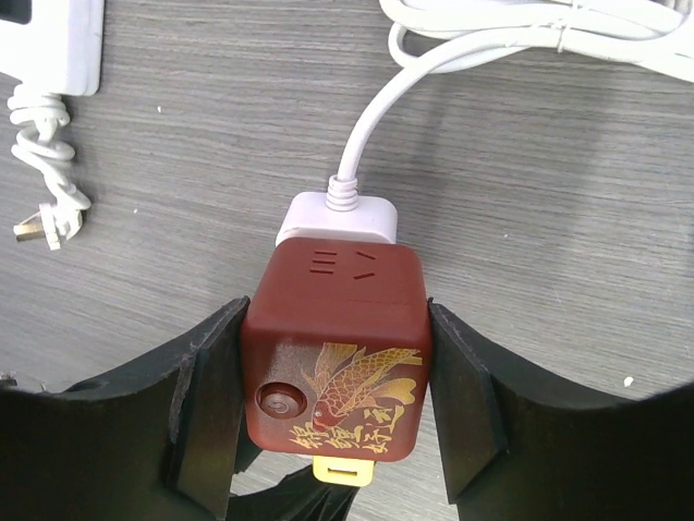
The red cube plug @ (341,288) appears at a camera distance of 13.3 centimetres.
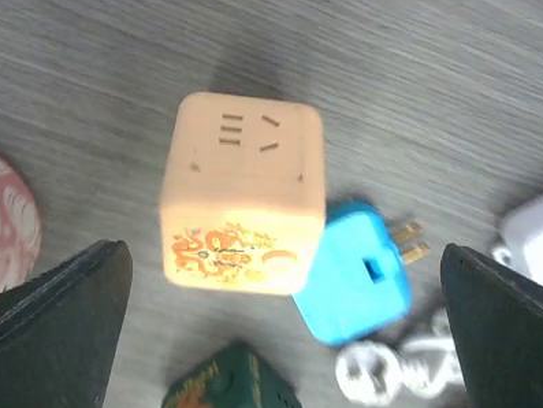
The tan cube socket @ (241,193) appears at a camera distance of 17.7 centimetres.
